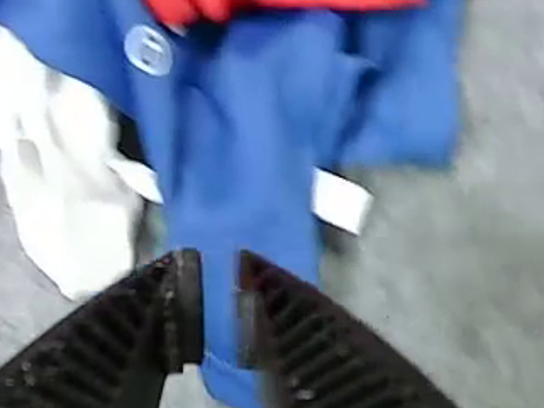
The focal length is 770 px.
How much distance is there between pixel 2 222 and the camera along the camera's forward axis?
24.9 cm

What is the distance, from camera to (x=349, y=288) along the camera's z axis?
0.824ft

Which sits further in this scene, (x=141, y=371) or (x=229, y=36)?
(x=229, y=36)

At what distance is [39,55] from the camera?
0.199m

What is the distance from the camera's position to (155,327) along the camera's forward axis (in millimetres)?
115

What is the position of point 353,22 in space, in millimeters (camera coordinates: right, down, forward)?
(25, -57, 238)

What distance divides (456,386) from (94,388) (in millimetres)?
176

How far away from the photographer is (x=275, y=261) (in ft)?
0.725

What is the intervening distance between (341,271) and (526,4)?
0.109 m

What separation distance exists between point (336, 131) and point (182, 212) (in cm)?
5.2

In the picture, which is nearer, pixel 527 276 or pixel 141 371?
pixel 141 371

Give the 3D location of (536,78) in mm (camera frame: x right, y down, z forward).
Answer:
(87, -42, 257)

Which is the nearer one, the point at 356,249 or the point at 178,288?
the point at 178,288

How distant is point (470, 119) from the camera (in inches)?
10.08

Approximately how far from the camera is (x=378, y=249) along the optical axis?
0.828 feet

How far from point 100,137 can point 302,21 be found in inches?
2.71

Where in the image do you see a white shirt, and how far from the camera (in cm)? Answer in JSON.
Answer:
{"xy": [56, 181], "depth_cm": 22.3}

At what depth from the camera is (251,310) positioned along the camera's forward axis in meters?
0.119
